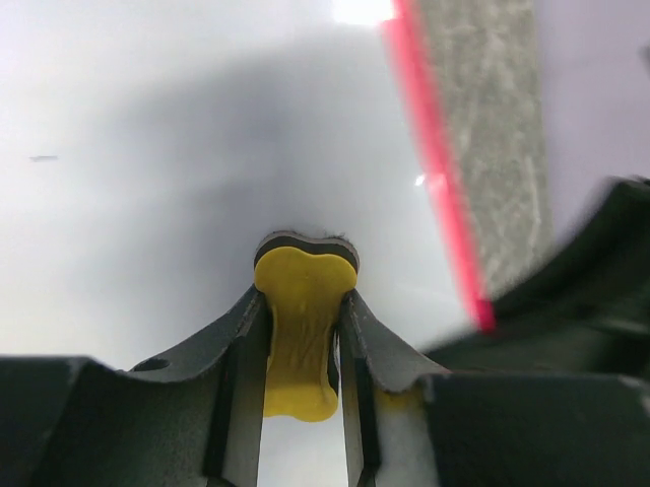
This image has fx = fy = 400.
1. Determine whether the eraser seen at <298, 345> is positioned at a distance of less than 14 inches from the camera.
Yes.
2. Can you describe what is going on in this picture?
A dark two-fingered gripper is holding a yellow object with a dark layer at its far end, over a smooth white surface. A red strip runs along the edge of the white surface, with a speckled grey area beyond it. Something dark and blurry is at the right side.
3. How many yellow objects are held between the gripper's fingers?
There is one yellow object between the fingers.
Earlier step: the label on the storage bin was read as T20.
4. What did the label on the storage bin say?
It said T20.
